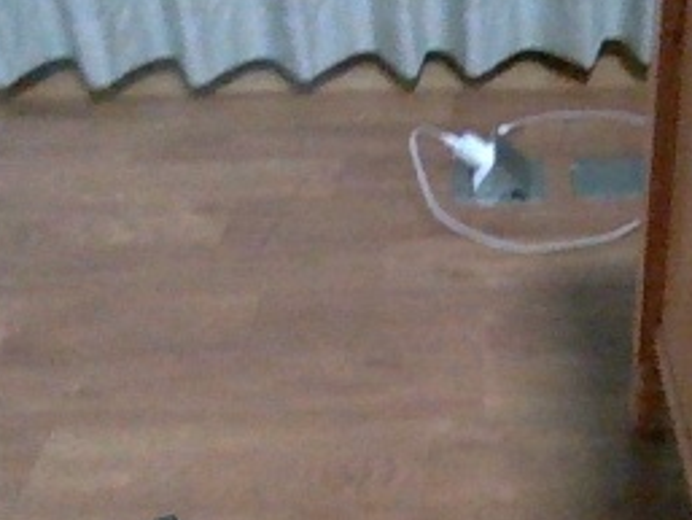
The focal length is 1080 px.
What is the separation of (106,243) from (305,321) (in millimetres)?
313

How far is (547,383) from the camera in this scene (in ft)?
3.437

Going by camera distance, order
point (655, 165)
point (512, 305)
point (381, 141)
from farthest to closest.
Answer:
point (381, 141)
point (512, 305)
point (655, 165)

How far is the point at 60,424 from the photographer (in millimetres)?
1069

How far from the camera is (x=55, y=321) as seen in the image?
48.06 inches

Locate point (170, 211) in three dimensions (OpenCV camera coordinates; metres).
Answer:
(-0.214, -0.059, 1.418)

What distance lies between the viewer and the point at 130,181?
150.1 centimetres

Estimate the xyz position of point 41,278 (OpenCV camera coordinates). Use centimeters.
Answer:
(-34.2, 2.4, 130.2)

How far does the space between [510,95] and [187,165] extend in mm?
502

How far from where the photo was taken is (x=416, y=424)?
1.015 m

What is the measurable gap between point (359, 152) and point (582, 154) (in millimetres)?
311

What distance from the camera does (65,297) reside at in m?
1.257

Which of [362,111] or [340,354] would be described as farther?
[362,111]

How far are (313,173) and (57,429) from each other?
553 millimetres

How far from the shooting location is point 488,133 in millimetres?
1557

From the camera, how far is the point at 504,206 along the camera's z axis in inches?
53.92

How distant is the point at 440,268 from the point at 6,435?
0.491 m

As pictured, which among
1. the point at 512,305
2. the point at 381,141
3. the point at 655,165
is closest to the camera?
the point at 655,165

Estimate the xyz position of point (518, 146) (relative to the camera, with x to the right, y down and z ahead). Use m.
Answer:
(0.245, -0.159, 1.516)

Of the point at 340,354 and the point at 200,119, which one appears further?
the point at 200,119

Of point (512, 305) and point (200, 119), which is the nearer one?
point (512, 305)

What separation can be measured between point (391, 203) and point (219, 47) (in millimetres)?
481

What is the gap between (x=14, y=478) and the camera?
1008 mm
